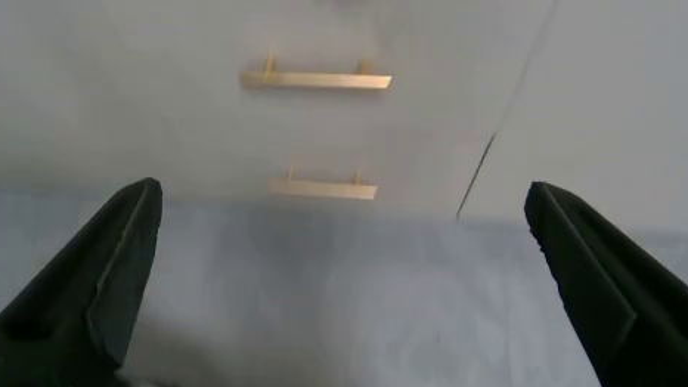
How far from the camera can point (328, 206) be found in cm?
84.3

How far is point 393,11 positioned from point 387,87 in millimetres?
105

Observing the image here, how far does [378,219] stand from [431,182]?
0.508 feet

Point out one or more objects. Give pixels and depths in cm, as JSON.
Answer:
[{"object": "gold bar", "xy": [315, 81], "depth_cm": 51.4}]

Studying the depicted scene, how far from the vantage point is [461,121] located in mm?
577

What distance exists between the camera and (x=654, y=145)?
1.946 feet

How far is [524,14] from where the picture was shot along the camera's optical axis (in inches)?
17.19

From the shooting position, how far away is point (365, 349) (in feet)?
2.482

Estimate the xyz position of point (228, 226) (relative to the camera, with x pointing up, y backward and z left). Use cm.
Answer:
(-5.8, -83.0, 20.3)

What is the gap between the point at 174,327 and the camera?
76.0cm

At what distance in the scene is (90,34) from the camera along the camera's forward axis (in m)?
0.492

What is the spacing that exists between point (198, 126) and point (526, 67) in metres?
0.396

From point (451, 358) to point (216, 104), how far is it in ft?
1.691

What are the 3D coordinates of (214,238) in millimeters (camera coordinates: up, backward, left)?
(-78, -821, 225)

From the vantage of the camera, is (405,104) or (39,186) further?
(39,186)

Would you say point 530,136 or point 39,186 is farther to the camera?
point 39,186

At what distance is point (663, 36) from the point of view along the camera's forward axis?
44.9 cm
